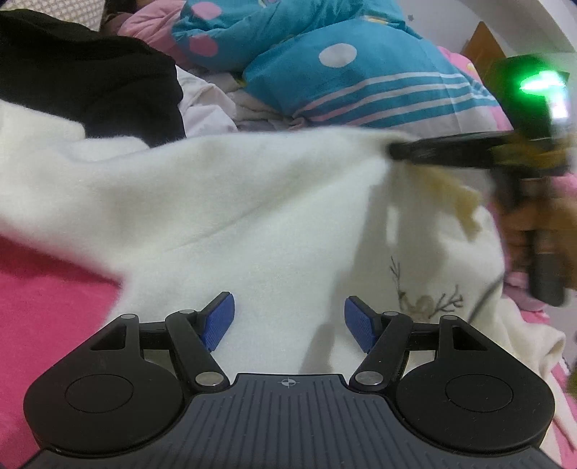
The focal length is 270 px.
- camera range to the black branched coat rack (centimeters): no black branched coat rack in view
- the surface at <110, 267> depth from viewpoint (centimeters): 12.5
